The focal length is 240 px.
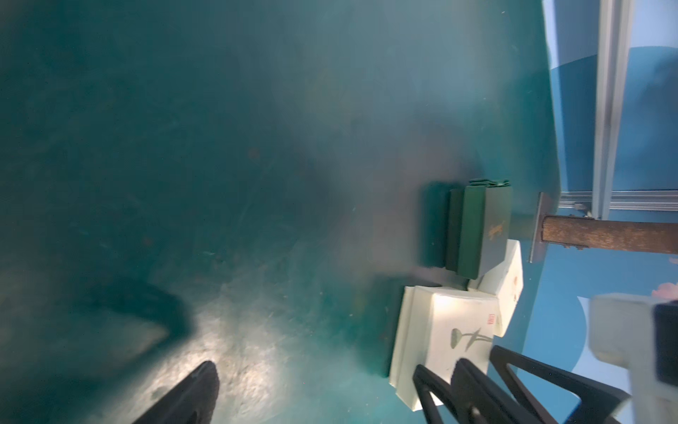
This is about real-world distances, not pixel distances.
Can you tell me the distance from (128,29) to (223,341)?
0.121 m

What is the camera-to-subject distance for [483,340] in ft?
0.686

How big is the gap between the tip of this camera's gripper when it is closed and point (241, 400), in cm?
6.7

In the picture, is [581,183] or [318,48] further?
[581,183]

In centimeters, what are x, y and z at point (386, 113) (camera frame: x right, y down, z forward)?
(3.7, -7.4, 16.8)

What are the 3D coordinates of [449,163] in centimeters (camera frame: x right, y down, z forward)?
(11.2, -5.7, 23.3)

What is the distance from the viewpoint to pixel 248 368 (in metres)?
0.124

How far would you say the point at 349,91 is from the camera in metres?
0.144

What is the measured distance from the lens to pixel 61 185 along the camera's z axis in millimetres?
75

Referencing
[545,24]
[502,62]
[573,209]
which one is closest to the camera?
[502,62]

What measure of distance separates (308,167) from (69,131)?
0.295 feet

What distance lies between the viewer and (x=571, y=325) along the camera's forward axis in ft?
1.856

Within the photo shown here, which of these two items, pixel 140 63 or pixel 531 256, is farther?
pixel 531 256

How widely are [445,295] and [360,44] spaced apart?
17.7 cm

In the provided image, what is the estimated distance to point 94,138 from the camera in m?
0.079

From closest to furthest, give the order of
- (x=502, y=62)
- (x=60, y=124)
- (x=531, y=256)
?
1. (x=60, y=124)
2. (x=502, y=62)
3. (x=531, y=256)

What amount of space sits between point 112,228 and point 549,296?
823 mm

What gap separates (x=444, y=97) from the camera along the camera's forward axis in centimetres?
21.3

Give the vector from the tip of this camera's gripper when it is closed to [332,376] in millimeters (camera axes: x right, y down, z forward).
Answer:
(-2, 48, 70)

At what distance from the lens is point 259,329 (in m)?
0.125

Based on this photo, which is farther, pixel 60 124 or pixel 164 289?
pixel 164 289

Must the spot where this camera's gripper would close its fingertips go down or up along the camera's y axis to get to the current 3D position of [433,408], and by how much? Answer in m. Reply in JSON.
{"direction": "down", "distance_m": 0.068}

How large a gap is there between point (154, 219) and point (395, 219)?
6.01 inches

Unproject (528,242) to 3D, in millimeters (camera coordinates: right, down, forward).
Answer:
(392, 33, 480)

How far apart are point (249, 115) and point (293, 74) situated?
0.032m

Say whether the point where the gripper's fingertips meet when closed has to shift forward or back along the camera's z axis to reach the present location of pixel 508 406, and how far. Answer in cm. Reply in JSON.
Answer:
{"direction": "back", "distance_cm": 2.9}

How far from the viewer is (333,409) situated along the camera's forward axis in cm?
17.0
